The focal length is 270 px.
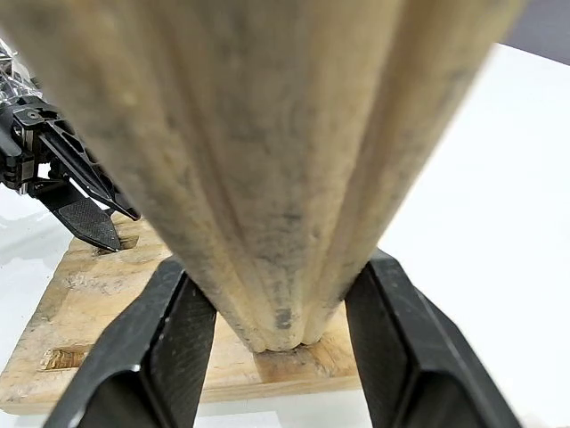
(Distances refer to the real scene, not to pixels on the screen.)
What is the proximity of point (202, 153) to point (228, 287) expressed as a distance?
0.04m

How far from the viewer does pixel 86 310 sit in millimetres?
185

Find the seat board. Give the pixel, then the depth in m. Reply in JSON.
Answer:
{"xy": [81, 295], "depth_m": 0.196}

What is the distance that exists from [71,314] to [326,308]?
0.19m

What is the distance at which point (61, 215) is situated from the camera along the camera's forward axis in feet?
0.70

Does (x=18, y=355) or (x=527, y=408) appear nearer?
(x=527, y=408)

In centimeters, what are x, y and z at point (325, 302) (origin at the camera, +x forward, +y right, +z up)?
(7.7, 1.3, -2.0)

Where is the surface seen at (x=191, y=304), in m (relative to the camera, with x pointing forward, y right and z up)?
(0.066, -0.022, -0.018)

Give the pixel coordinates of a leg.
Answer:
(268,160)

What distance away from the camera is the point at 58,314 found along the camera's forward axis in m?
0.19

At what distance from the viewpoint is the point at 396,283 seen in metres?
0.06

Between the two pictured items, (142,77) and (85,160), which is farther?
(85,160)

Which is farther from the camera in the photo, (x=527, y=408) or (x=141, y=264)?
(x=141, y=264)

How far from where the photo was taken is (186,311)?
0.06 m

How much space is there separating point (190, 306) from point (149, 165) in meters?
0.04

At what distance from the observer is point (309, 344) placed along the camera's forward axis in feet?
0.39

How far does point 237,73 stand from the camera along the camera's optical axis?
0.03 m

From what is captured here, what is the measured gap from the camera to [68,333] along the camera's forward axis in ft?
0.56

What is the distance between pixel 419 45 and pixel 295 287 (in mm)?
50
